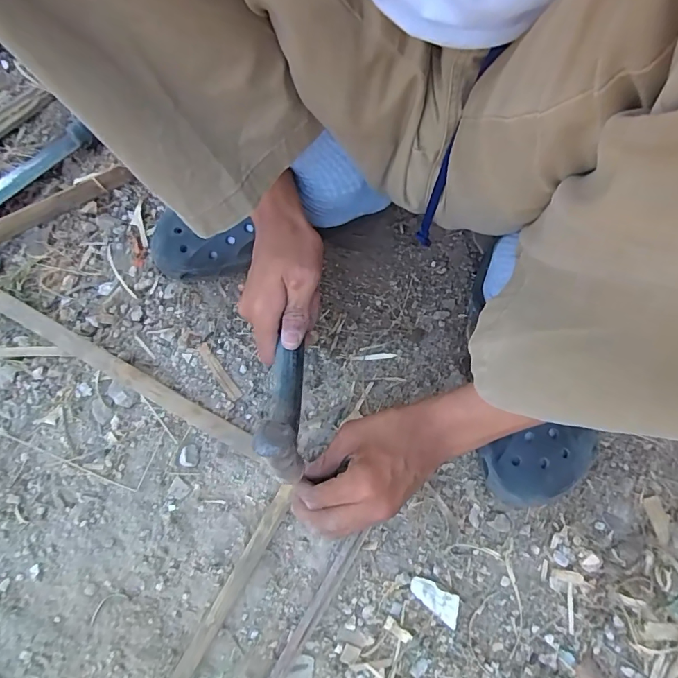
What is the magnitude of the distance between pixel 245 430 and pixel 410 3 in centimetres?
37.4

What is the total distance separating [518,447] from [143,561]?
1.176 feet

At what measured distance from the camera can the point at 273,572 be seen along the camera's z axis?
0.410 metres

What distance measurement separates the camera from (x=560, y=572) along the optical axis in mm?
404

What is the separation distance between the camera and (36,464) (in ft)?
1.434

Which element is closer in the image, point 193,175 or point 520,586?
point 193,175

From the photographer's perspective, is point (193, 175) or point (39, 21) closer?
point (39, 21)

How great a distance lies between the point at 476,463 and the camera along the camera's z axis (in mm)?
439

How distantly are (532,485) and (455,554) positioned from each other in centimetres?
9.9

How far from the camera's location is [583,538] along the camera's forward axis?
40.6cm

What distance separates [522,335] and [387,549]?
247mm

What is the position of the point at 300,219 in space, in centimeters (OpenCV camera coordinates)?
(-3.5, -10.8, 40.3)

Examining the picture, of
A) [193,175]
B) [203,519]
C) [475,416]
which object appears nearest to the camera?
[193,175]

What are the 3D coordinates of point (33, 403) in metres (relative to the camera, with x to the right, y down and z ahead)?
(-0.315, 0.067, 0.458)

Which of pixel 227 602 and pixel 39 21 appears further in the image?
pixel 227 602

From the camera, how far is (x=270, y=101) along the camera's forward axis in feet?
1.017

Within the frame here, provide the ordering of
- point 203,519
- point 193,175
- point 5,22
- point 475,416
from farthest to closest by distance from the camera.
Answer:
point 203,519
point 475,416
point 193,175
point 5,22

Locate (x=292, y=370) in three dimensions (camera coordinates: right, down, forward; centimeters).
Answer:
(-4.1, 2.7, 38.6)

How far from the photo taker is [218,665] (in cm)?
38.3

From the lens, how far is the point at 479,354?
32.9cm

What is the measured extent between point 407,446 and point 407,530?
0.103 m

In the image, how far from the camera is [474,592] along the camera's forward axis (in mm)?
407

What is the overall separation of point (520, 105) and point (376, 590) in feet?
1.272
